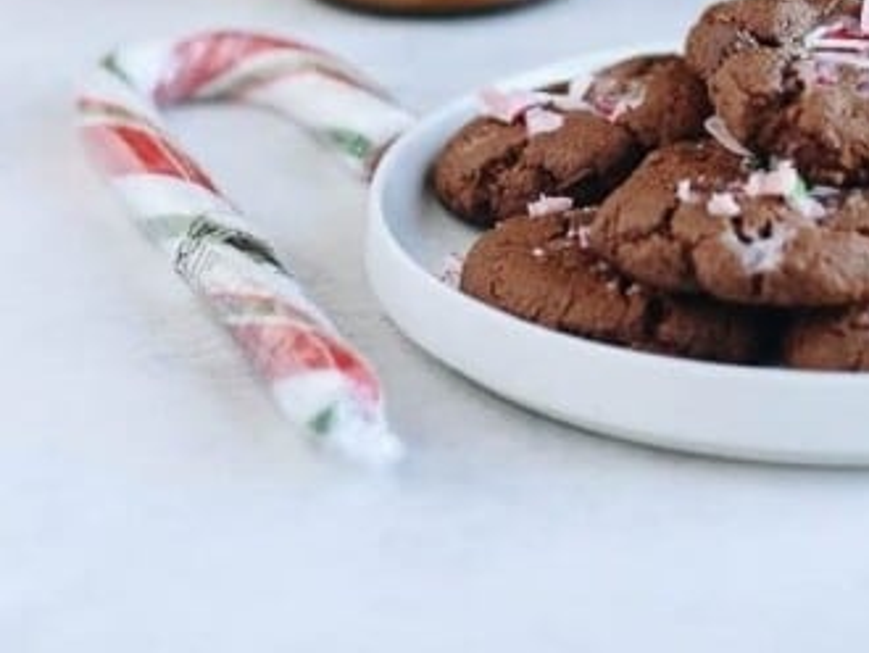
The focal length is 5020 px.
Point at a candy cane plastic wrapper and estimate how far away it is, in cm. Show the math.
Location: (225, 233)
Endpoints: (172, 43), (356, 459)
Apparent span = sqrt((356 - 172)^2 + (459 - 43)^2) = 455 px
True span: about 9.4 cm
Distance = focal length * true span / apparent span = 5020 * 9.4 / 455 = 103.7 cm
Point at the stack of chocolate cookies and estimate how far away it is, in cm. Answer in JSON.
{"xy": [786, 190], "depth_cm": 93.5}
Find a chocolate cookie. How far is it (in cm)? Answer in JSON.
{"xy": [772, 230], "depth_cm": 92.9}
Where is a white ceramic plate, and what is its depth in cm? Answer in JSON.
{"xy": [817, 398], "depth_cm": 91.9}
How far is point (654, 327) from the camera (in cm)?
93.8
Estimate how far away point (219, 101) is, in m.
1.132
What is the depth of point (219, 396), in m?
0.970
